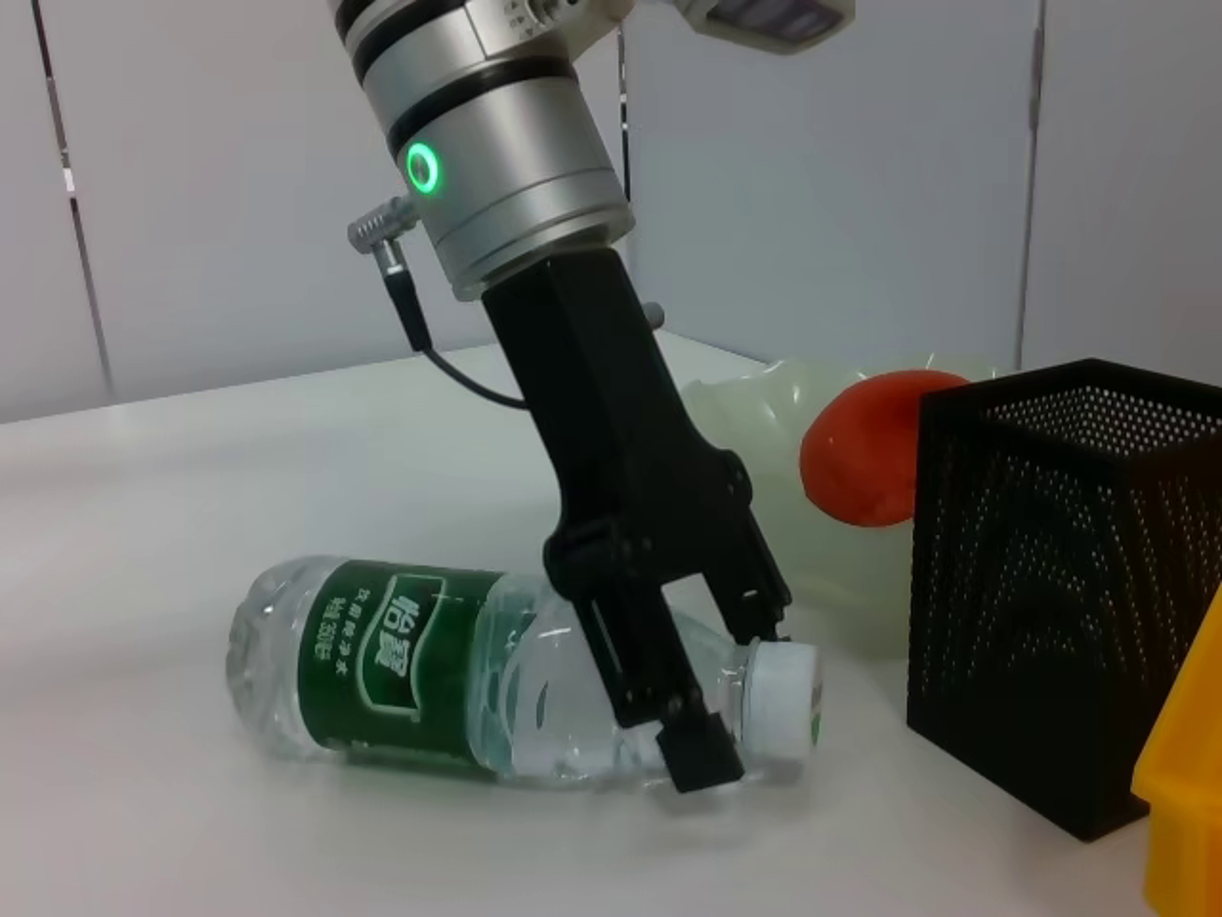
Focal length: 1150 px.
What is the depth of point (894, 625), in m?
0.439
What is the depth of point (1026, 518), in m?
0.308
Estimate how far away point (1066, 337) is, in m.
0.595
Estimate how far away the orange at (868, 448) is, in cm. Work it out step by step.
True size: about 7.1 cm
Edges: (839, 520), (900, 372)
Apparent size = sqrt((900 - 839)^2 + (520 - 372)^2) = 160 px
Depth = focal length * true size / apparent size = 1150 * 7.1 / 160 = 51.0 cm
